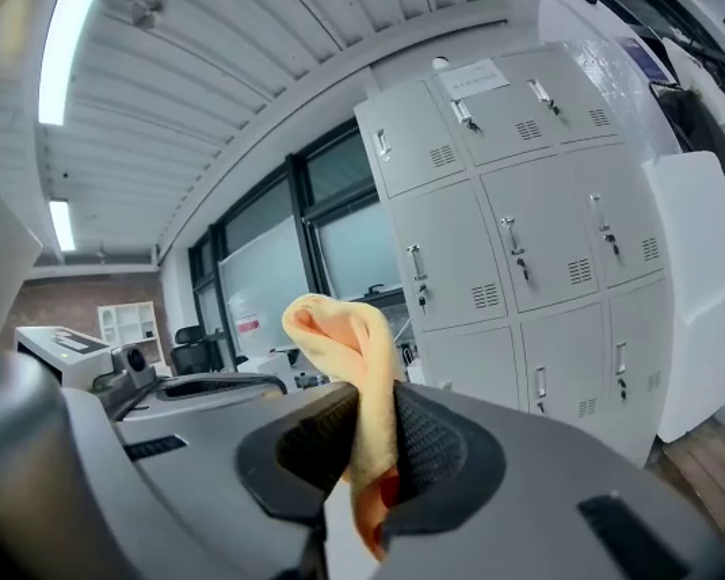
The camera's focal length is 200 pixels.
<question>Less than 0.23 m between the lens and the yellow cloth at pixel column 338, row 331? Answer yes or no.</question>
<answer>Yes</answer>
<question>camera distance: the spot at column 339, row 362 less than the spot at column 437, row 282? Answer yes or no.</question>
<answer>Yes</answer>
<question>Is it the case that the spot at column 214, row 339 lies farther from the camera than the spot at column 542, row 348? Answer yes or no.</question>
<answer>Yes</answer>
<question>Depth of the spot at column 373, row 334 from the viewer? [m]</question>
<answer>Around 0.120 m</answer>
